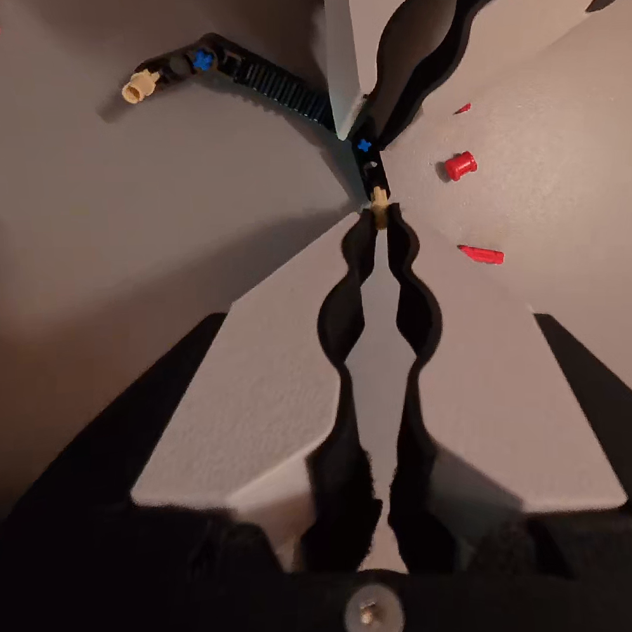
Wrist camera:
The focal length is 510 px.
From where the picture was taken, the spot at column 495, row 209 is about 6in away.
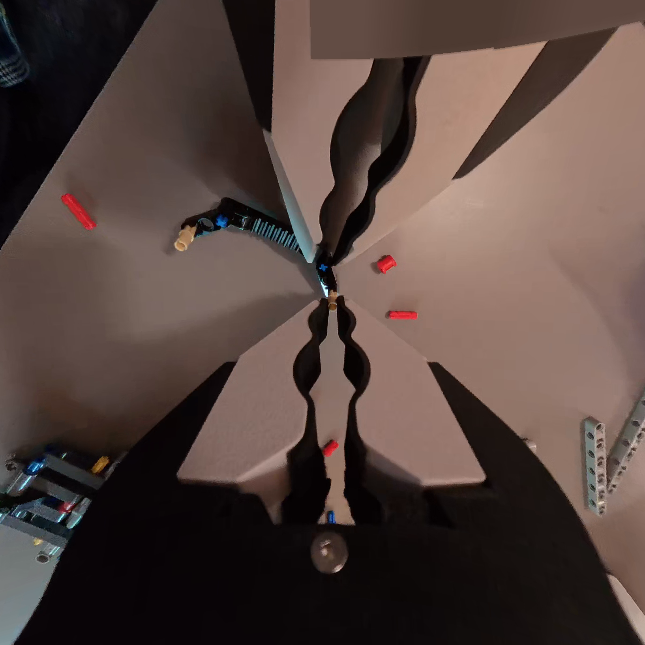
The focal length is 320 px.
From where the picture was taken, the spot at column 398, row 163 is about 4in away.
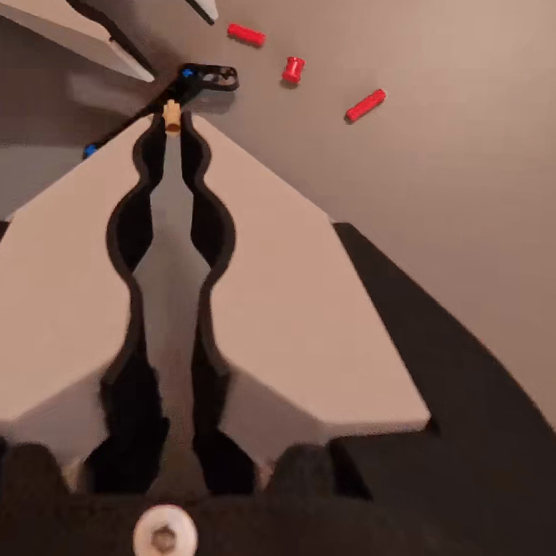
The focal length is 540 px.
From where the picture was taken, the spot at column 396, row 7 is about 8in away.
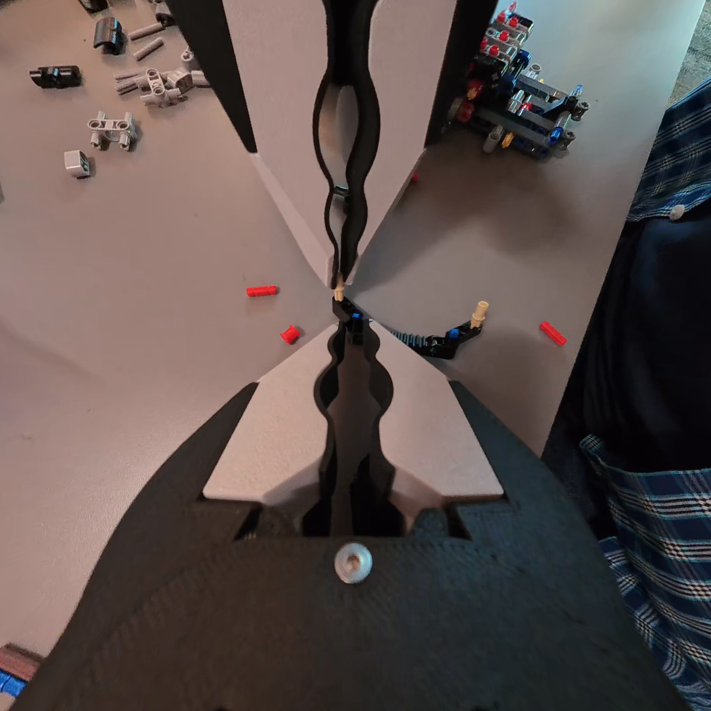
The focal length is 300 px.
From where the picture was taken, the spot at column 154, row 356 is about 6in away.
